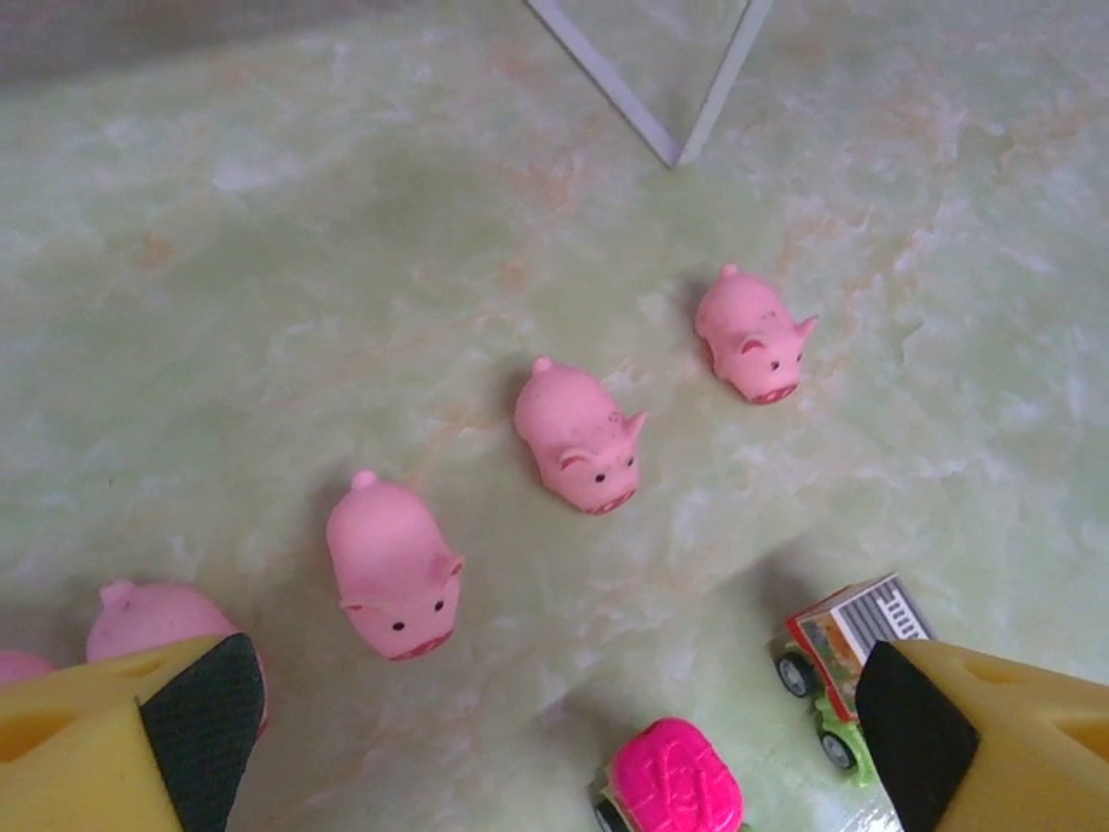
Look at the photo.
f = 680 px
Input: How far does the pink pig at (756, 342) lie from the point of view of this shot?
A. 14.3 cm B. 8.9 cm C. 5.6 cm D. 22.8 cm
Output: D. 22.8 cm
Input: will need to grip the pink pig at (756, 342), how wide is it
A. 4.2 cm B. 7.8 cm
Output: A. 4.2 cm
